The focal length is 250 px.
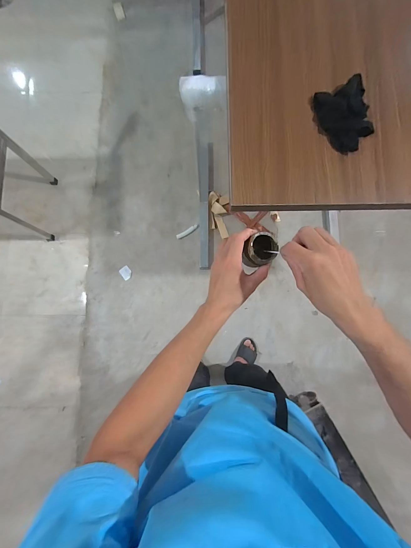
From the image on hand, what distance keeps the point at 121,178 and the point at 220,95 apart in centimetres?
104.7

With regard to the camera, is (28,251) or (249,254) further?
(28,251)

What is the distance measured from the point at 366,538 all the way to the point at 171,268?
1.290 m

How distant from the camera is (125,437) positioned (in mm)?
323

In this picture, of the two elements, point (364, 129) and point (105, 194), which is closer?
point (364, 129)

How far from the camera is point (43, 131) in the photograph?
5.361ft

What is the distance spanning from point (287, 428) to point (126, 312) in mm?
1170

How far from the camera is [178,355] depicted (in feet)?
1.254

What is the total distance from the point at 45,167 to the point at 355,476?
90.76 inches

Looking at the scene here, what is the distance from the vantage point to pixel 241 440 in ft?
1.124

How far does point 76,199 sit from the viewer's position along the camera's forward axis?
1562mm

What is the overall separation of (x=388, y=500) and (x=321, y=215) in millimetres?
1620

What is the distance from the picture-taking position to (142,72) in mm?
1495

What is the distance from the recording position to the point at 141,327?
143.2 cm

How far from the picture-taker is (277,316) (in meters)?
1.458

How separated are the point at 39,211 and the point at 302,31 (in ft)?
5.032

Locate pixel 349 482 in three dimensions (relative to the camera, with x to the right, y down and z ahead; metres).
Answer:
(0.621, 0.897, 1.057)

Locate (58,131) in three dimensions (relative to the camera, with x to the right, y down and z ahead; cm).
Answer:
(-99.7, -96.3, 166.2)

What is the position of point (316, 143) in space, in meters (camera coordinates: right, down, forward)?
(0.284, -0.333, 0.629)

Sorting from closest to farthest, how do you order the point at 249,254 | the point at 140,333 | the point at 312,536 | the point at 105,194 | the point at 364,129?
1. the point at 312,536
2. the point at 249,254
3. the point at 364,129
4. the point at 140,333
5. the point at 105,194

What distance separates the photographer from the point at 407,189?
2.013 ft

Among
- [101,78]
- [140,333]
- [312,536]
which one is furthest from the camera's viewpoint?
[101,78]
